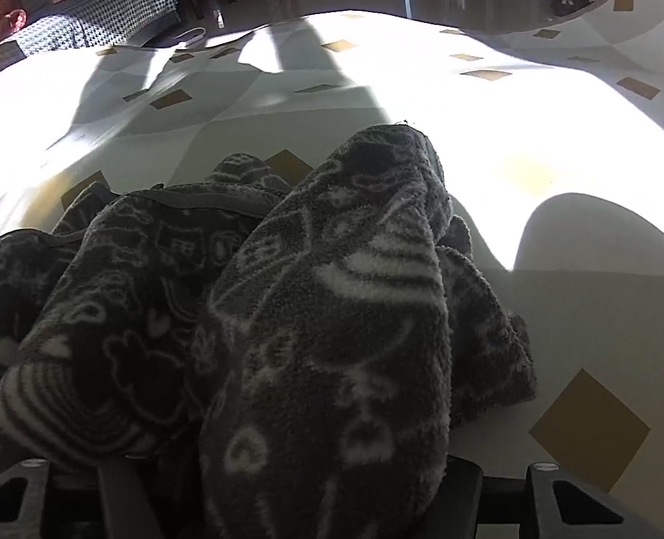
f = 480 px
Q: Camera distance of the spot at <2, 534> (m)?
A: 0.050 m
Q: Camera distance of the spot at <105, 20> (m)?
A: 1.252 m
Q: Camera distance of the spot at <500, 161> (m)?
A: 0.289 m
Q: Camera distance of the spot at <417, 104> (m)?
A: 0.358 m
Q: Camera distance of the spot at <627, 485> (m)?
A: 0.136 m
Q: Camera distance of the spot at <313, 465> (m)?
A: 0.072 m
